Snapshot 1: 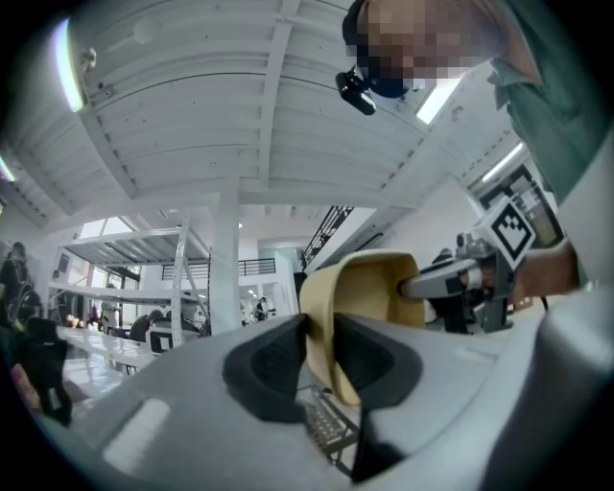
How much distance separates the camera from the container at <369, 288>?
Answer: 0.17 m
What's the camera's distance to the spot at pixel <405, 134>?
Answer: 1.42 m
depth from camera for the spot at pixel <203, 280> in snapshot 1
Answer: 5.48 m
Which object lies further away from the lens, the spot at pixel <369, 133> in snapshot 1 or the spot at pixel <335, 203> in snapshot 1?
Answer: The spot at pixel <335, 203> in snapshot 1
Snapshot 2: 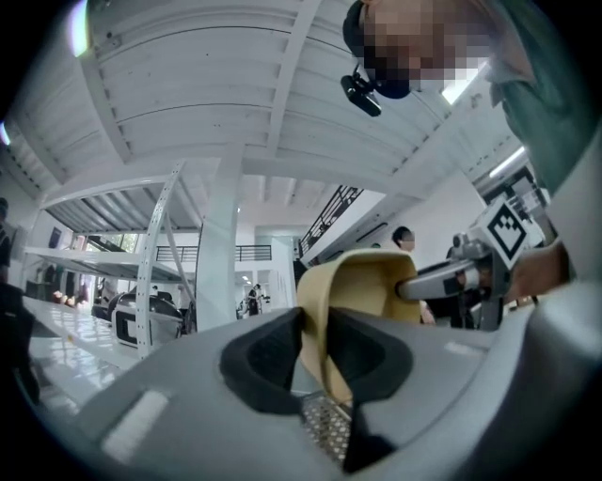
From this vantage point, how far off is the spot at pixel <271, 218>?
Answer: 7.28 m
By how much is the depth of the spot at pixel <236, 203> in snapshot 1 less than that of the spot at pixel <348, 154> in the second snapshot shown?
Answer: 0.22 m
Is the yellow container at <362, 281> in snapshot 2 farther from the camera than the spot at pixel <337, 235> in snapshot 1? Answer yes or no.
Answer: No
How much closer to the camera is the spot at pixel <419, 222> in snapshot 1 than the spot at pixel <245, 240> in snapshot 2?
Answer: 3.72 m
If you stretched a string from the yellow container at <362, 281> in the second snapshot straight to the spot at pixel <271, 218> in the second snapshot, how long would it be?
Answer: 7.45 m
